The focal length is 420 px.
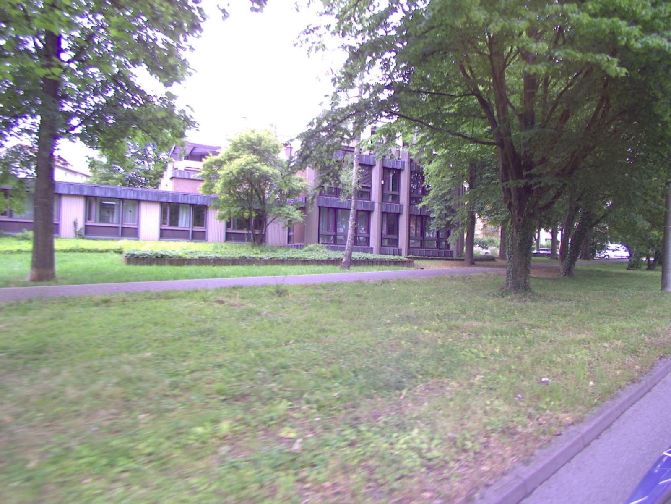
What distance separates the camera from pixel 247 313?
835 centimetres

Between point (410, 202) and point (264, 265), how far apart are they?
14.6 m

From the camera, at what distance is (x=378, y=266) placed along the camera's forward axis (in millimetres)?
22210

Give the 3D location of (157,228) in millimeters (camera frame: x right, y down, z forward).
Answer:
(-11878, -1494, 28048)

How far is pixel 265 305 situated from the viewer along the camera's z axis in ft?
31.0

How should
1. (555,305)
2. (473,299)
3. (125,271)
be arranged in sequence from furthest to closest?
(125,271)
(473,299)
(555,305)

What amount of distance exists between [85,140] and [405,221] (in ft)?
68.9

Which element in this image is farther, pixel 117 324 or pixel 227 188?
pixel 227 188

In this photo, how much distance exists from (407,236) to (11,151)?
23428mm

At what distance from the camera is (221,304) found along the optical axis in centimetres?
912

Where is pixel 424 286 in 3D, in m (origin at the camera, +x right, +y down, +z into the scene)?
(3.06, 1.13, 14.21)

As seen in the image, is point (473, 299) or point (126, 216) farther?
point (126, 216)

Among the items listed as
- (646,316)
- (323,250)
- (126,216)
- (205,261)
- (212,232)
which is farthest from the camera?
(212,232)

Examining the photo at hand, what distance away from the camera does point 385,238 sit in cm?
3074

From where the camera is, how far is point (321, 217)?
92.8 feet

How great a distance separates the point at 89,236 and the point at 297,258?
14.3 m

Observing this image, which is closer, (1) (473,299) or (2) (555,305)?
(2) (555,305)

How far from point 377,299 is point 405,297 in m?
0.91

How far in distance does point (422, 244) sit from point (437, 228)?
16.1 ft

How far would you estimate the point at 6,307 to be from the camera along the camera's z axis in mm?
8348

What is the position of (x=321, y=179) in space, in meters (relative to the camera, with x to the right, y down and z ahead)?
(-0.43, -2.09, 12.54)

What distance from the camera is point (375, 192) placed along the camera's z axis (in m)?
29.7

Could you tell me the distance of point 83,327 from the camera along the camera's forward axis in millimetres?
6736
